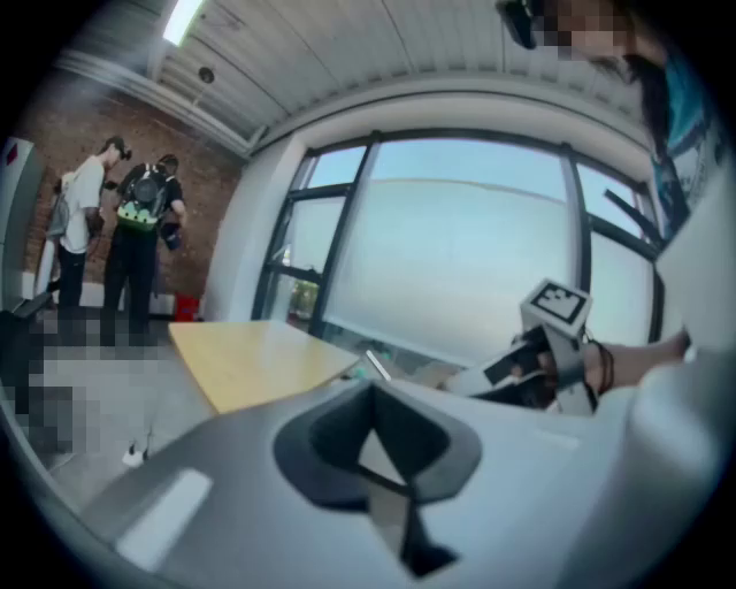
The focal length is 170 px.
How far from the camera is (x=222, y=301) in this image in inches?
63.79

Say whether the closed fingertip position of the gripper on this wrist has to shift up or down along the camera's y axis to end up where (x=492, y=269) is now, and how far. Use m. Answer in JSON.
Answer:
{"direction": "up", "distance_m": 0.211}

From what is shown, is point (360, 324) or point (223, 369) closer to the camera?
point (223, 369)

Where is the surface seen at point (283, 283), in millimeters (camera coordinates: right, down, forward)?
(-1000, -129, 1903)

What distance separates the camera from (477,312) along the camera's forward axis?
3.208ft

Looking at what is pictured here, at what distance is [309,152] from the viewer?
1765mm

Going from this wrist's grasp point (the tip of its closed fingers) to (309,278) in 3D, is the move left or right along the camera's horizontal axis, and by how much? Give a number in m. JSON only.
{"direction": "left", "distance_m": 0.524}

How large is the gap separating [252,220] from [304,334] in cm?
145.6

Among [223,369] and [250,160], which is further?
[250,160]

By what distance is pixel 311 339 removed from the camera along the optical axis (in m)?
0.87

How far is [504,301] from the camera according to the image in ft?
3.01

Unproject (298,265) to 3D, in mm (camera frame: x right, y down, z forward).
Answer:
(-733, -305, 1712)

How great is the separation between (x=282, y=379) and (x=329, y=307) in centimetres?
94.3

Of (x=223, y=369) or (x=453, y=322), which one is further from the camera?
(x=453, y=322)

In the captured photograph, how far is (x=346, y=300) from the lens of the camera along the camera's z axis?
1355 millimetres

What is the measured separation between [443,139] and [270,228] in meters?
1.95

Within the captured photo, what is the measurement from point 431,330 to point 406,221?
810 mm

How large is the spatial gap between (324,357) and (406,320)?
0.64 m

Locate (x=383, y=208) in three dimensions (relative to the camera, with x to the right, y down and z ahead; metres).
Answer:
(0.116, -0.697, 1.321)

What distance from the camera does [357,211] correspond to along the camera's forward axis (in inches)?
55.21

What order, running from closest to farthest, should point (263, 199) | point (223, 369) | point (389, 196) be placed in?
point (223, 369)
point (389, 196)
point (263, 199)

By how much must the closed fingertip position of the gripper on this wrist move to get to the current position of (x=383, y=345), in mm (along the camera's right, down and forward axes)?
(108, 361, 1258)

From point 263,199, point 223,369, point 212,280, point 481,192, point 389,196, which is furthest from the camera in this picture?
point 212,280

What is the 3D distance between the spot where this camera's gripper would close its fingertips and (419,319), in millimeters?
1067

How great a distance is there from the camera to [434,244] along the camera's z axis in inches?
44.50

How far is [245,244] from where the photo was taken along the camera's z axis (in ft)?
5.00

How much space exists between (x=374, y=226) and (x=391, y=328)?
808mm
